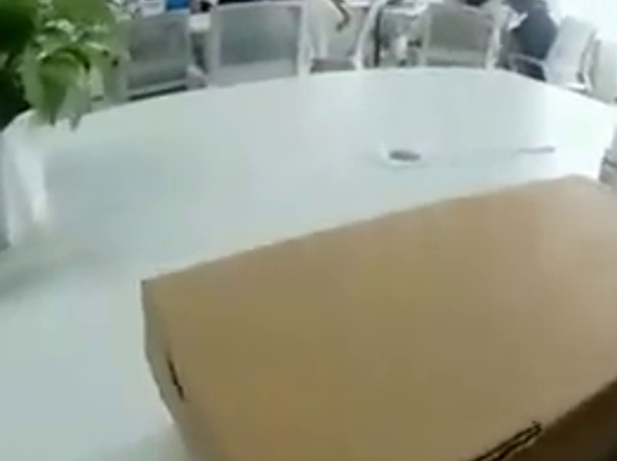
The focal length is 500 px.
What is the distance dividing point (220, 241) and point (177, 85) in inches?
110.52

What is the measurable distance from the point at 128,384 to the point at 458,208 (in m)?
0.217

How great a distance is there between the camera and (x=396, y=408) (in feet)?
0.417

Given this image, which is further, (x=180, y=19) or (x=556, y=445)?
(x=180, y=19)

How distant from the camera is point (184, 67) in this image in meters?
2.977

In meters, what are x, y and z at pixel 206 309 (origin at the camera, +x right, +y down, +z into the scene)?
(-0.038, 0.028, 0.181)

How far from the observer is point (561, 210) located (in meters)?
0.250

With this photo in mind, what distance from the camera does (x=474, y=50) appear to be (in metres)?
2.917

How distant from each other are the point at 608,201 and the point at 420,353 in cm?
19.9

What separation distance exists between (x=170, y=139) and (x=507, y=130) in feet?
1.669

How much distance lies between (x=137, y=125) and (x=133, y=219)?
1.275ft

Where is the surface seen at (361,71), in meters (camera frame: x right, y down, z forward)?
(0.119, -0.380, 1.141)

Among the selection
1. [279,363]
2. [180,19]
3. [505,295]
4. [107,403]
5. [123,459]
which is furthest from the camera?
[180,19]

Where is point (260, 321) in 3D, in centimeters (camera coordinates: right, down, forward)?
(-1.7, 3.1, 17.0)

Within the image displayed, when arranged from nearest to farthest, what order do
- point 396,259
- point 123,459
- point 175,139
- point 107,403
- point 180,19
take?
point 396,259, point 123,459, point 107,403, point 175,139, point 180,19

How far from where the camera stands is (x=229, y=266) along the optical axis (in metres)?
0.206

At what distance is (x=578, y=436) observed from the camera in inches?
5.02

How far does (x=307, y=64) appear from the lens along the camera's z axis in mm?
2392

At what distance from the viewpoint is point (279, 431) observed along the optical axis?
0.124 meters

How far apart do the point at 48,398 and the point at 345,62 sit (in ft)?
8.616

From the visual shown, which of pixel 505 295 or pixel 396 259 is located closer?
pixel 505 295

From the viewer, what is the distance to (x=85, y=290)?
0.379 metres

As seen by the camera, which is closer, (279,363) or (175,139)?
(279,363)
